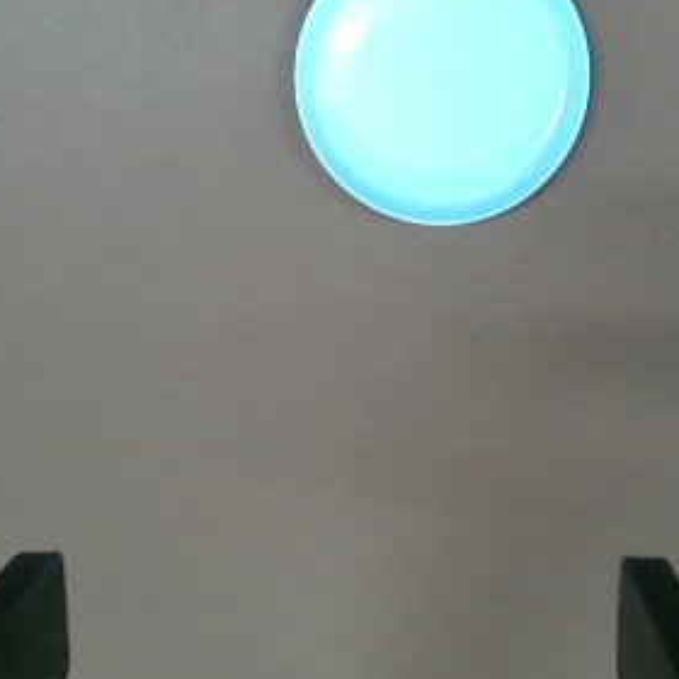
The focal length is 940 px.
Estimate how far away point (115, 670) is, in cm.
69.7
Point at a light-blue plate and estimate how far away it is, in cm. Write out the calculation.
Location: (444, 73)
Edge pixels: (297, 75), (588, 75)
Span in pixels = 588 − 297 = 291 px
Actual span ≈ 18.4 cm
Distance from the camera = focal length × actual span / span in pixels = 940 × 18.4 / 291 = 59.4 cm
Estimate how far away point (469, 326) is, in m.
0.638
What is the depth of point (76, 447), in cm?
66.6
